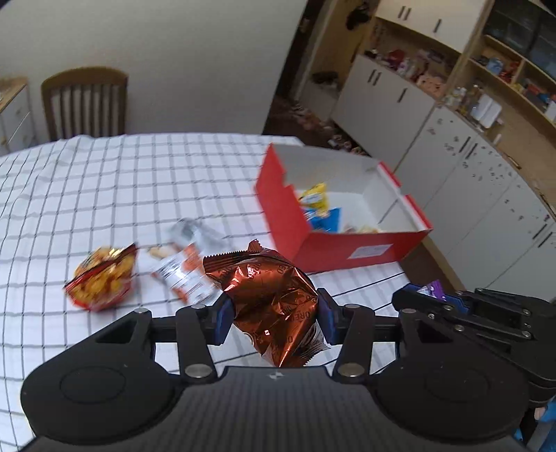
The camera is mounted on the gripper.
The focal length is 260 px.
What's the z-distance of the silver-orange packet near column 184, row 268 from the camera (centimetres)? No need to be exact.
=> 32cm
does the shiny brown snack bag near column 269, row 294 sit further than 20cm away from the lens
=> no
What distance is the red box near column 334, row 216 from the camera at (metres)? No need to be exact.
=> 0.47m
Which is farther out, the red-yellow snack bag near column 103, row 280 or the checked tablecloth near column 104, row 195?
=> the checked tablecloth
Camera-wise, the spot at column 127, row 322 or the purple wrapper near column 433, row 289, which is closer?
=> the spot at column 127, row 322
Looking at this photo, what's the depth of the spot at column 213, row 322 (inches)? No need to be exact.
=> 4in
